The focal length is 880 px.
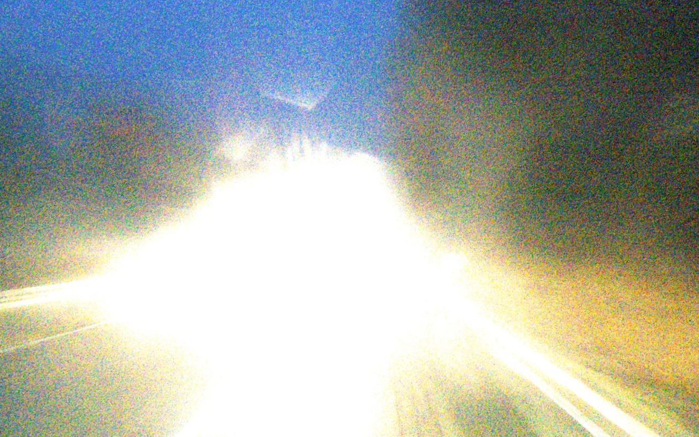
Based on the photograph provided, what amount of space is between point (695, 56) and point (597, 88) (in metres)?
7.20

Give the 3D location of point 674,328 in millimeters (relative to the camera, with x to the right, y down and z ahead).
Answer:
(4544, 1465, 12047)

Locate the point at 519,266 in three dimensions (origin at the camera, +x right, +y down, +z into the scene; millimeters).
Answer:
(6064, 1613, 31122)

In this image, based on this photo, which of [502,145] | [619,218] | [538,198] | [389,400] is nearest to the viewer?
[389,400]

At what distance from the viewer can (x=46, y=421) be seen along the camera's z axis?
25.9ft

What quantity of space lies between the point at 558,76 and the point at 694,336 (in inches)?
682

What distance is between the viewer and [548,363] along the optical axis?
11477mm

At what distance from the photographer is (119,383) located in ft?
33.1

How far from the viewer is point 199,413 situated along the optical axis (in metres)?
8.14

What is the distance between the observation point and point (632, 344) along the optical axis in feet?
41.1

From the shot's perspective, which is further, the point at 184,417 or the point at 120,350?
the point at 120,350

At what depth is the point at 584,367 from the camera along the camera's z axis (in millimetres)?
10874

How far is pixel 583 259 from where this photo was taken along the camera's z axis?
888 inches

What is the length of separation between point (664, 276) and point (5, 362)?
1062 centimetres

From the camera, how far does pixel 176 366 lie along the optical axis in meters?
11.7

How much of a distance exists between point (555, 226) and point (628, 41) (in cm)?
1073

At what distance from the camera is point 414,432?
7.51 m

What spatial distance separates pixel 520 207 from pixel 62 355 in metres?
29.2

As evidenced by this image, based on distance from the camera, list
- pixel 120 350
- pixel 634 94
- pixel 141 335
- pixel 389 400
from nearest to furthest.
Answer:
pixel 389 400, pixel 120 350, pixel 141 335, pixel 634 94

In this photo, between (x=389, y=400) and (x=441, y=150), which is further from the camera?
(x=441, y=150)

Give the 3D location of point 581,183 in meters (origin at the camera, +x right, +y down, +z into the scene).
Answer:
(7.70, -1.11, 28.90)

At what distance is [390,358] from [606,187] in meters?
13.2

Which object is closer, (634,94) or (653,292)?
(653,292)
